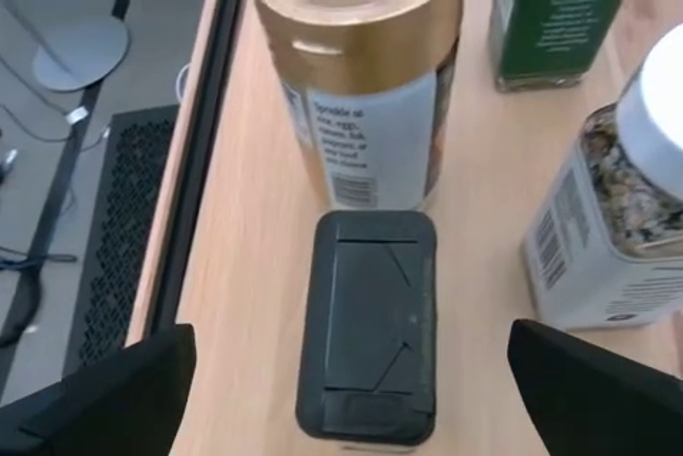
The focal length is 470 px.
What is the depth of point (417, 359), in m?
0.104
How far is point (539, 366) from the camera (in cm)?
9.6
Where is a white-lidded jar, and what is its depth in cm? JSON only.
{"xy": [670, 179], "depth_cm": 9.4}
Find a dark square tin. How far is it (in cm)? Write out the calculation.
Position in the image: (370, 324)
Endpoints: (365, 211), (365, 443)
Apparent size = 443 − 211 = 232 px
Actual size ≈ 5.6 cm
Distance = focal length × actual size / apparent size = 470 × 5.6 / 232 = 11.3 cm
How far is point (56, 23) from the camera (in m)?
1.926
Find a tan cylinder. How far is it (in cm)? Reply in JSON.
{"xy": [360, 86], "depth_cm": 12.8}
